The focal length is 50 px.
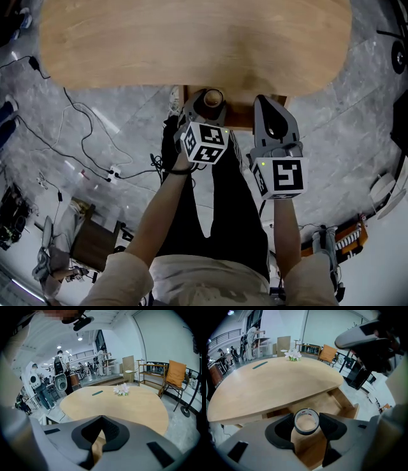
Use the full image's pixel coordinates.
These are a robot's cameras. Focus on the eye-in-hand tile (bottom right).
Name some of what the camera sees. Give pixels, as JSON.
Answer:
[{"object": "drawer", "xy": [340, 401]}]

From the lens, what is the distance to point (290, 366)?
8.34 inches

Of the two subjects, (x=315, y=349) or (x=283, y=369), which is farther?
(x=315, y=349)

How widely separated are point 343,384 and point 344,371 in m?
0.545

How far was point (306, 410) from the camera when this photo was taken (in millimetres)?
102

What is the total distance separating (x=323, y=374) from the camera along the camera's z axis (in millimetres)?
201

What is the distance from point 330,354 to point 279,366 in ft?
4.580

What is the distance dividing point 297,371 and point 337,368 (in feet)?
5.516

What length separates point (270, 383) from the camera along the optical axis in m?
0.110

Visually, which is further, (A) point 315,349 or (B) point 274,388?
(A) point 315,349

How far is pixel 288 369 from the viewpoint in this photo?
18.7 centimetres

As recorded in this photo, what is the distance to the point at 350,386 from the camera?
116.5 centimetres

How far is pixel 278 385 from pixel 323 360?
4.059ft

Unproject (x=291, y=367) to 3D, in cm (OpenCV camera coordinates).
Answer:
(-6.8, -10.6, 20.1)

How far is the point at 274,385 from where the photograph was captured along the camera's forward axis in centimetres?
10.7

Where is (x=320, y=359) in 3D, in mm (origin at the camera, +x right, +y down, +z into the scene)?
(349, -770, 1026)

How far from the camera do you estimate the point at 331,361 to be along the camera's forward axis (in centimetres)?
108.9

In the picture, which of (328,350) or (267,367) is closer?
(267,367)
